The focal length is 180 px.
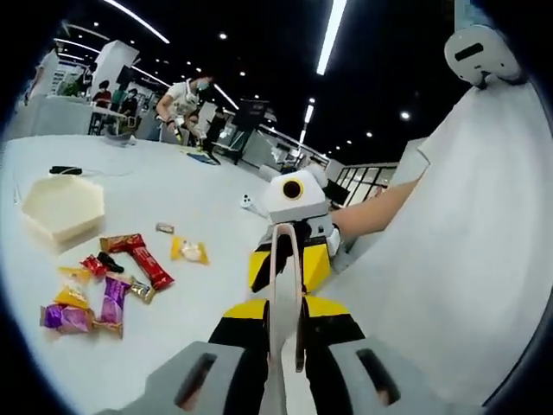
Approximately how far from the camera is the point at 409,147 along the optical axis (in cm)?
237.1

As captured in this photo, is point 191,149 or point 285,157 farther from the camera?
point 285,157

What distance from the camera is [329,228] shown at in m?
0.21

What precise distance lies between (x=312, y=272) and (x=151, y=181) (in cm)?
59.7

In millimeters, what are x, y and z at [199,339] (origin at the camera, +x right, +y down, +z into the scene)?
(-100, 156, 169)

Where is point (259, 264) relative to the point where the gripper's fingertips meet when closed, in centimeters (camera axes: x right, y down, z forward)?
(-1.5, -0.6, 2.8)

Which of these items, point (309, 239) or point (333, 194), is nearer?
point (309, 239)

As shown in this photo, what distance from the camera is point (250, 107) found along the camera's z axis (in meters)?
1.84

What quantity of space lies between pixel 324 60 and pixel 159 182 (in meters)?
2.67

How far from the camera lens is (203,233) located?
40.4 cm

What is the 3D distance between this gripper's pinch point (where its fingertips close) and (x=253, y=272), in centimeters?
2.7

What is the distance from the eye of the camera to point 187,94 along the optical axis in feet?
3.80

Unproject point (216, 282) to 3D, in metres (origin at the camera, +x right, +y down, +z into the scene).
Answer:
(-0.110, 0.119, 0.286)

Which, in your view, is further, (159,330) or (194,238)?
(194,238)

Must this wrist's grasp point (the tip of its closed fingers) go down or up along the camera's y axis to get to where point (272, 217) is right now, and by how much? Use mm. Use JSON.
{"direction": "up", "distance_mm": 45}

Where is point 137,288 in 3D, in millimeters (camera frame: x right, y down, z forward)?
(-187, 98, 170)

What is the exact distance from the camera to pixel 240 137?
2.00 metres

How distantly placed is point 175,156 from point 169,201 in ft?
2.35

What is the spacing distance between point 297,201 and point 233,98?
5861 mm

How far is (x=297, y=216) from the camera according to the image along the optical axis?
0.800ft

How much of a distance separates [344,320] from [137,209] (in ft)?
1.45

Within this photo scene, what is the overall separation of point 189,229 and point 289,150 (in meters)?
5.53

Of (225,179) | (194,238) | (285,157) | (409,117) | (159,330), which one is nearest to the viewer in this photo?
(159,330)

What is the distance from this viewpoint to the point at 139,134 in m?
2.92

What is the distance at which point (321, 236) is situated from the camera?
0.19 m

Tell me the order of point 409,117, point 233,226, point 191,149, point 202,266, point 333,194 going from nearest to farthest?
point 202,266 → point 233,226 → point 191,149 → point 409,117 → point 333,194

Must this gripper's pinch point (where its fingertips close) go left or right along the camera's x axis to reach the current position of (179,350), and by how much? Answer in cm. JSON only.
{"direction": "left", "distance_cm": 11.2}
